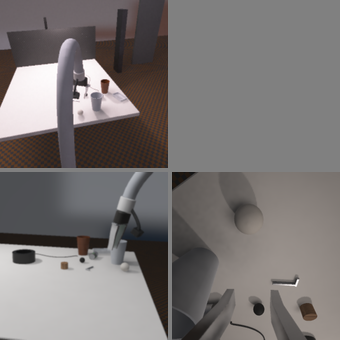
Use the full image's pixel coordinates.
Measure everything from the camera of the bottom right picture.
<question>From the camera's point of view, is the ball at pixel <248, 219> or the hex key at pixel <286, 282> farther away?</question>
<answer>hex key</answer>
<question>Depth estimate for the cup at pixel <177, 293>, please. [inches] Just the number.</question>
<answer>4.4</answer>
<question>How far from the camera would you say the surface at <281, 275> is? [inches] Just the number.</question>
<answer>9.1</answer>
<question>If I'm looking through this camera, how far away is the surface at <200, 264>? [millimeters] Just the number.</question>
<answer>160</answer>
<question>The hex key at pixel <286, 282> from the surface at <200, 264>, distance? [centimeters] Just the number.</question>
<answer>17.2</answer>
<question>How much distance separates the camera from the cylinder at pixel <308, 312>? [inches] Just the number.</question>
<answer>10.2</answer>
